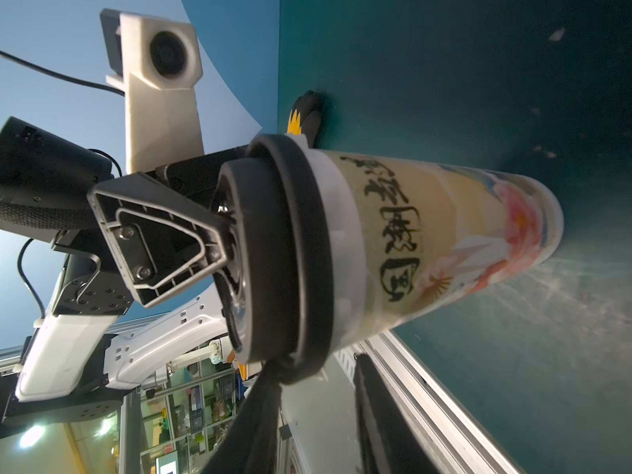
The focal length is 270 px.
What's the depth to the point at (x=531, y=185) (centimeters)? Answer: Somewhere near 15.4 cm.
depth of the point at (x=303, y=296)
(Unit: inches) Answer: I'd say 3.0 in.
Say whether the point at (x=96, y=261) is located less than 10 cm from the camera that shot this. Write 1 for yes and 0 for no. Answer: 0
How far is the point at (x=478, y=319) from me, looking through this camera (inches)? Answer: The depth is 8.3 in.
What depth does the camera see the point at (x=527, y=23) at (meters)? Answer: Roughly 0.165 m.
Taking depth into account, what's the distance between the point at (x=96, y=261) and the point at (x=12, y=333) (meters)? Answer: It comes to 0.540 m.
